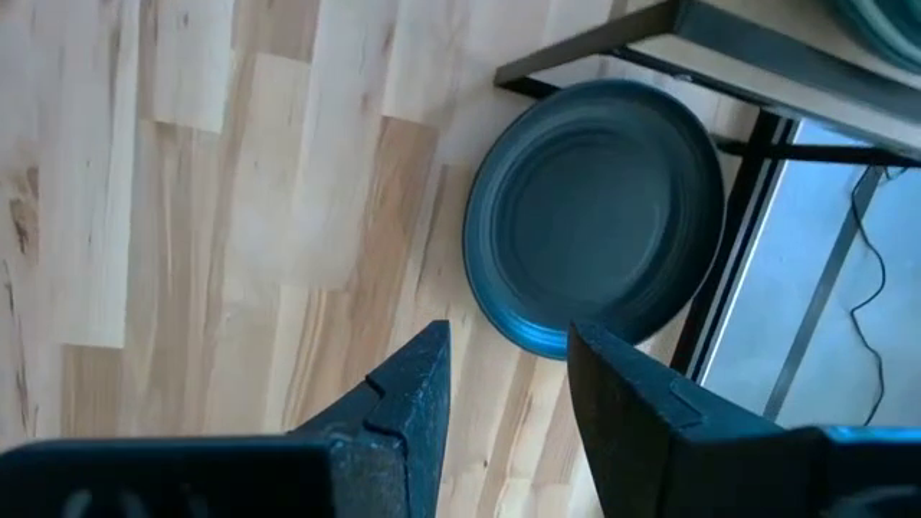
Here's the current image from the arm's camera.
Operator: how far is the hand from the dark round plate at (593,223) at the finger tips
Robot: 0.251 metres.
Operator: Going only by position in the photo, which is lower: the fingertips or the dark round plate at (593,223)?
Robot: The fingertips.
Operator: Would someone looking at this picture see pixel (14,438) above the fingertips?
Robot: No.
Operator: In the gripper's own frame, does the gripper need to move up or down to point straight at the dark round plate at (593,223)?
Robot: Down.
